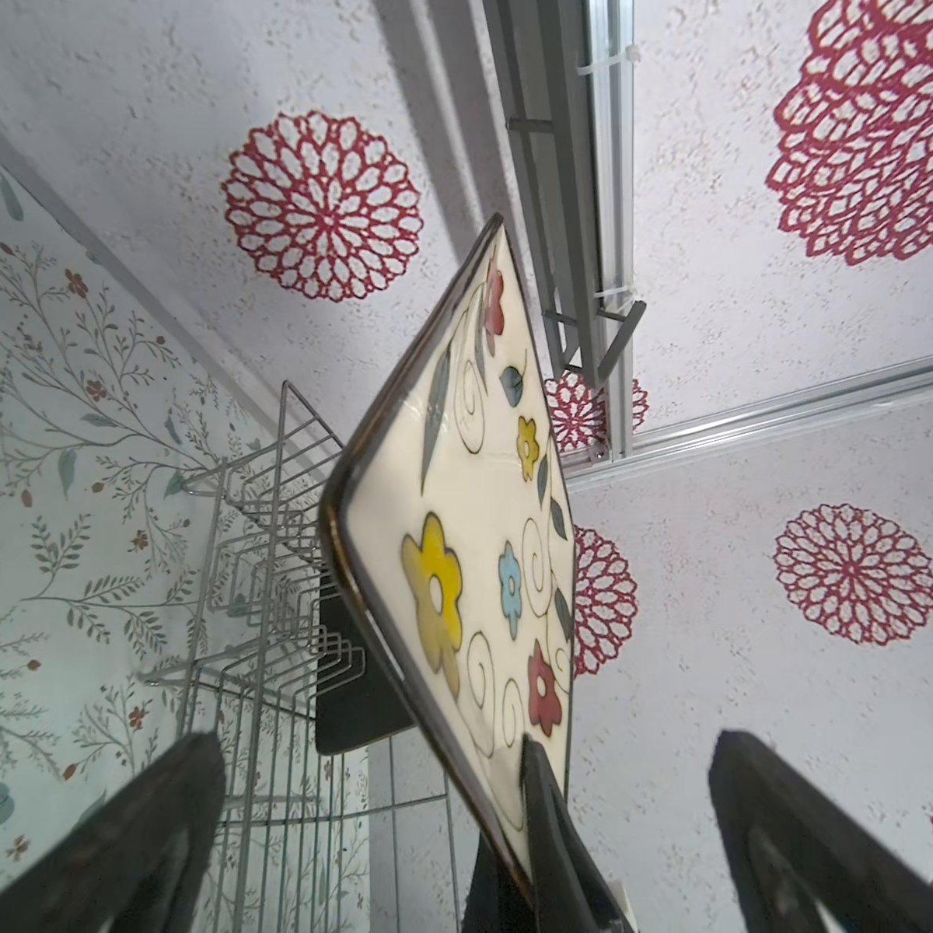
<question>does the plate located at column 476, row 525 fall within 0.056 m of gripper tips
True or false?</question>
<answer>false</answer>
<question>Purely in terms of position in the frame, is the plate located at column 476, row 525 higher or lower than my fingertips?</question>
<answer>higher</answer>
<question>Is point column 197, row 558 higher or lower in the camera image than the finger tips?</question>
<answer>higher</answer>
